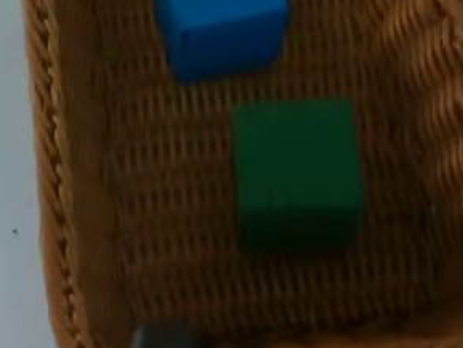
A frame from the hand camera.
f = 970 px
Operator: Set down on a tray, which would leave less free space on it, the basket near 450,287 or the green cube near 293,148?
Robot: the basket
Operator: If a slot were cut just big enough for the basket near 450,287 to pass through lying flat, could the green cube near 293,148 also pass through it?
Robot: yes
